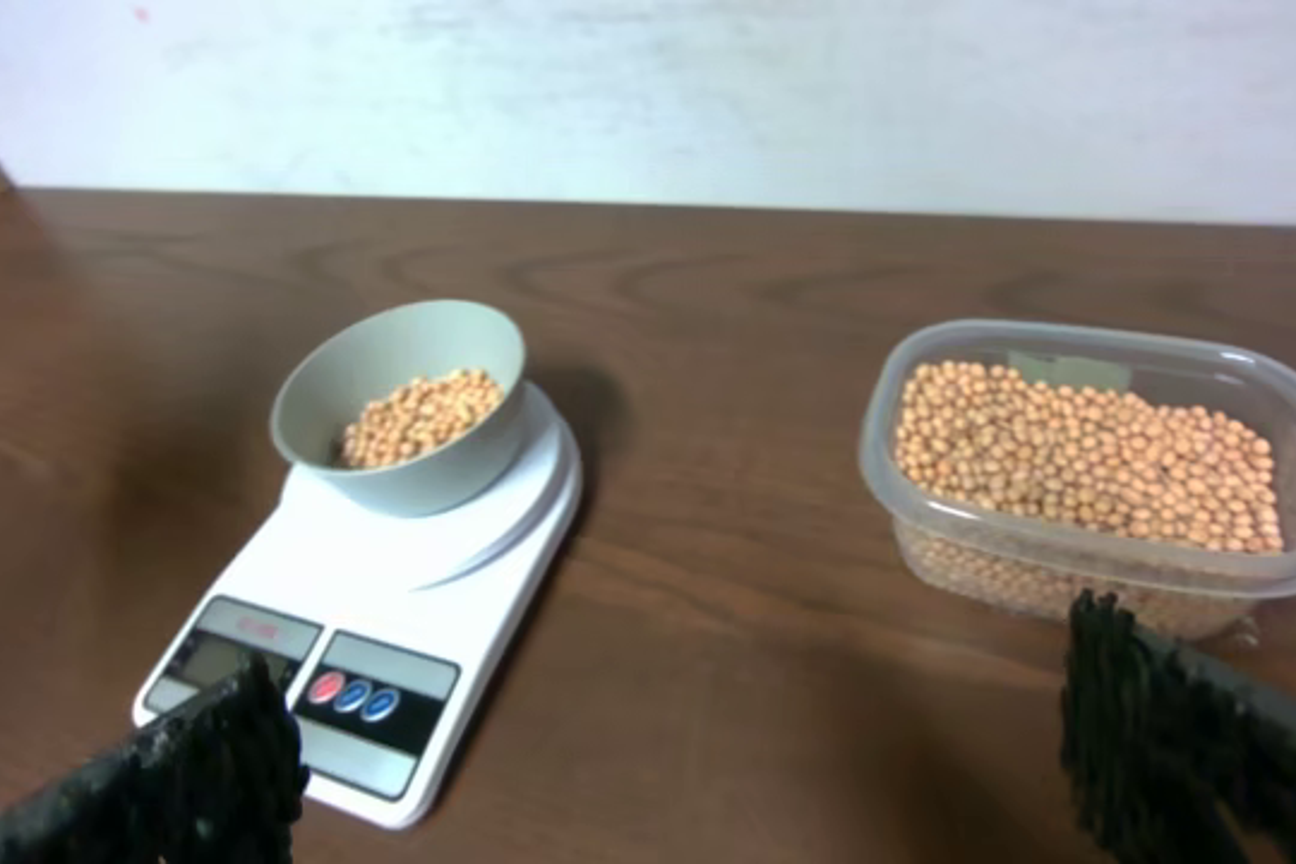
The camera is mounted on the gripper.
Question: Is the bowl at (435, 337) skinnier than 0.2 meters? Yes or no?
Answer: Yes.

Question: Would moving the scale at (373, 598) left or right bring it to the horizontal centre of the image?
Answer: Right.

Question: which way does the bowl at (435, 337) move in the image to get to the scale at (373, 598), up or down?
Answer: Down.

